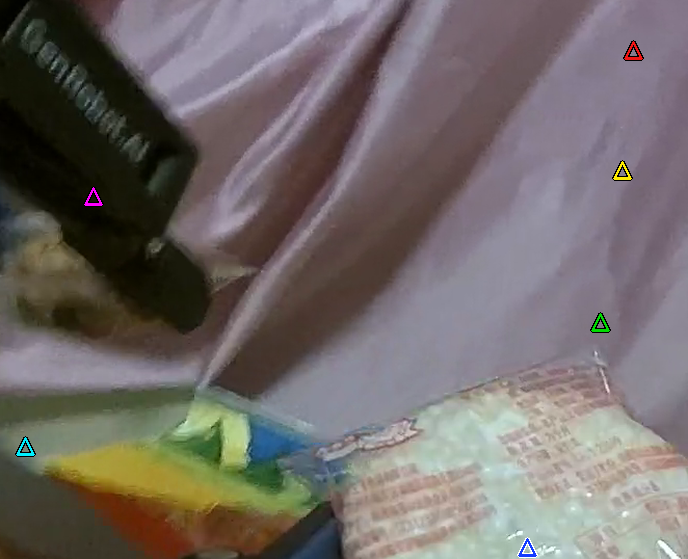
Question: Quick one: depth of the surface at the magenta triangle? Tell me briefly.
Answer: Somewhere near 127 mm.

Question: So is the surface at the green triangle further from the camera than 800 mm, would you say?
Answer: No.

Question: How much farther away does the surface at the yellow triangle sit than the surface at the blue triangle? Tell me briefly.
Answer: Close to 414 mm.

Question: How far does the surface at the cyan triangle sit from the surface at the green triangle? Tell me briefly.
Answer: Straight line: 374 mm.

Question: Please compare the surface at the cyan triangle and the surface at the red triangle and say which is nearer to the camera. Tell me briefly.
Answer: The surface at the cyan triangle is closest.

